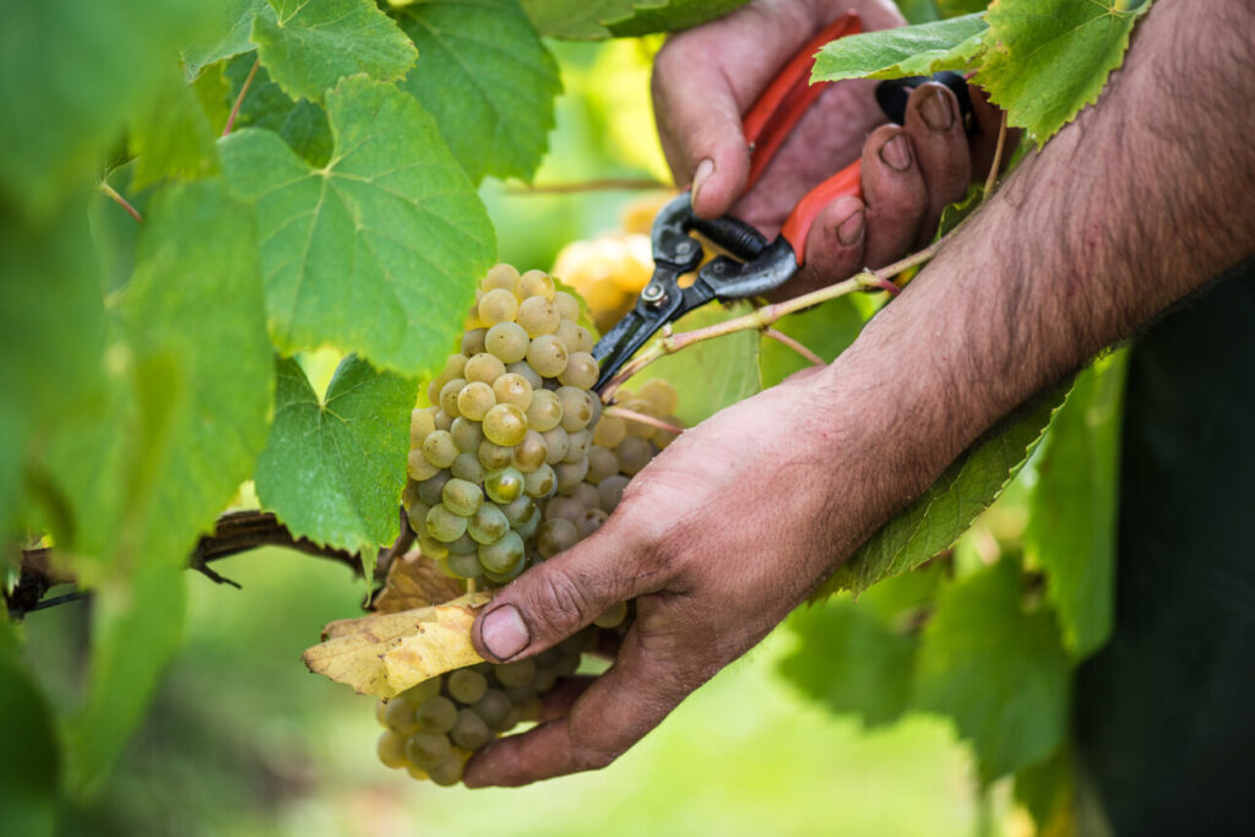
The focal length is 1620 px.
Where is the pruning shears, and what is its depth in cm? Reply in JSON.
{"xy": [735, 233], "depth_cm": 67.5}
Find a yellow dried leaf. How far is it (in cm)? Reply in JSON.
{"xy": [397, 645], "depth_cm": 53.2}
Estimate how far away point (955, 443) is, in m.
0.58
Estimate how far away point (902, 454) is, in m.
0.58
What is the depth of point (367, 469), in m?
0.52
